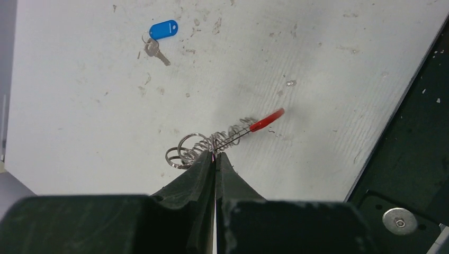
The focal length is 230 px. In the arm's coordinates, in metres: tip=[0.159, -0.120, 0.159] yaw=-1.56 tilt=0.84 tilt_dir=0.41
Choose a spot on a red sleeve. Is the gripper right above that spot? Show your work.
Red sleeve: at (267, 119)
Going straight down, the gripper lands at: (269, 129)
Offset right in the picture ≈ -0.002 m
Offset up in the picture ≈ 0.013 m
Picture right, in the arm's axes = (cos(yaw), sin(yaw)) = (cos(-1.56), sin(-1.56)) = (0.011, -1.000)
Picture up, in the arm's axes = (-sin(yaw), cos(yaw)) = (1.000, 0.011)
Move = offset right * picture right + offset up * picture up = -0.002 * (0.011, -1.000) + 0.013 * (1.000, 0.011) = (0.013, 0.002) m
Target = tip + move = (0.159, -0.120) + (0.013, 0.002) = (0.172, -0.118) m
Length of the move = sqrt(0.013^2 + 0.002^2) = 0.013 m
Lined up (within 0.02 m)? 0.013 < 0.02, so yes
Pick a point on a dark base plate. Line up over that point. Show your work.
Dark base plate: at (418, 159)
Going straight down, the gripper lands at: (269, 129)
Offset right in the picture ≈ 0.153 m
Offset up in the picture ≈ -0.022 m
Picture right, in the arm's axes = (cos(yaw), sin(yaw)) = (cos(-1.56), sin(-1.56)) = (0.011, -1.000)
Picture up, in the arm's axes = (-sin(yaw), cos(yaw)) = (1.000, 0.011)
Move = offset right * picture right + offset up * picture up = 0.153 * (0.011, -1.000) + (-0.022) * (1.000, 0.011) = (-0.020, -0.153) m
Target = tip + move = (0.159, -0.120) + (-0.020, -0.153) = (0.139, -0.273) m
Length of the move = sqrt((-0.020)^2 + (-0.153)^2) = 0.154 m
Lined up to begin with (within 0.02 m)? 0.154 >= 0.02, so no
